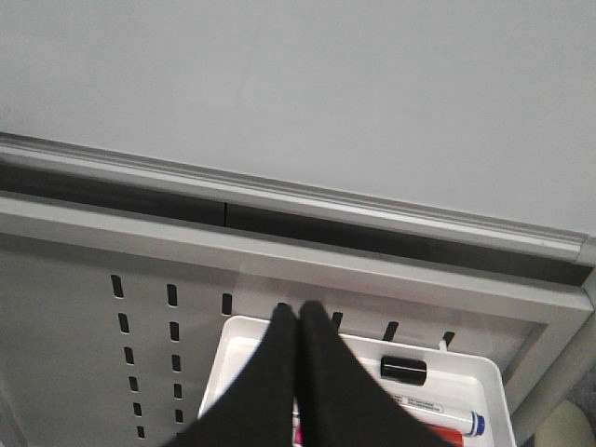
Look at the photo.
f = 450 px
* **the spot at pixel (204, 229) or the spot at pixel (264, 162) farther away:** the spot at pixel (204, 229)
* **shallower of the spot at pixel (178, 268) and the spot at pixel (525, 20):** the spot at pixel (525, 20)
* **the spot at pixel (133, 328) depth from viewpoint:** 0.363 meters
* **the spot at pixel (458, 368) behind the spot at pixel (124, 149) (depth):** 0.075 meters
